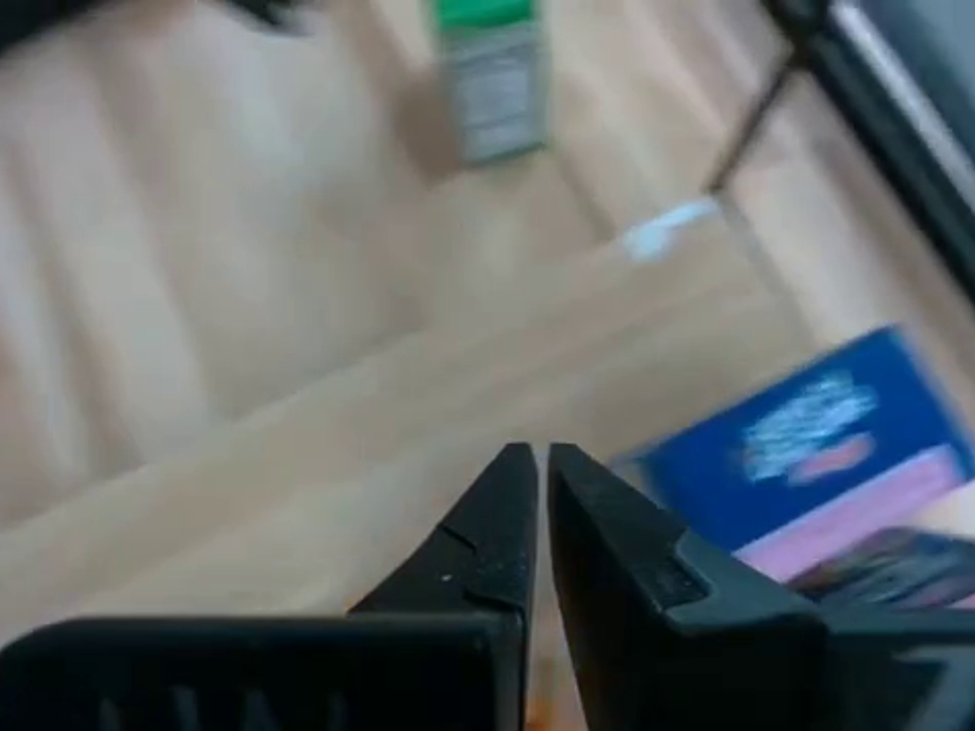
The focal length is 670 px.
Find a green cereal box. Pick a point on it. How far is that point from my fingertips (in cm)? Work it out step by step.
Where the fingertips would meet: pixel (553, 480), depth ~ 10.9 cm
Green cereal box: pixel (477, 52), depth ~ 26.3 cm
Ahead = object depth - fingertip depth = 26.3 - 10.9 = 15.4 cm
Right of the fingertips ~ -1.5 cm
Down from the fingertips ~ -14.2 cm
Distance = sqrt(ahead**2 + right**2 + down**2) = sqrt(15.4**2 + (-1.5)**2 + (-14.2)**2) = 21.0 cm
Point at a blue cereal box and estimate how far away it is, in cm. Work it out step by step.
Pixel: (809, 469)
Opposite edges: (770, 387), (853, 545)
Size in pixels = sqrt((853 - 770)**2 + (545 - 387)**2) = 178 px
True size ~ 4.1 cm
Distance = focal length * true size / size in pixels = 670 * 4.1 / 178 = 15.4 cm
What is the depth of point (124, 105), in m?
0.39
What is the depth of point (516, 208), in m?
0.35
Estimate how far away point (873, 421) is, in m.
0.16
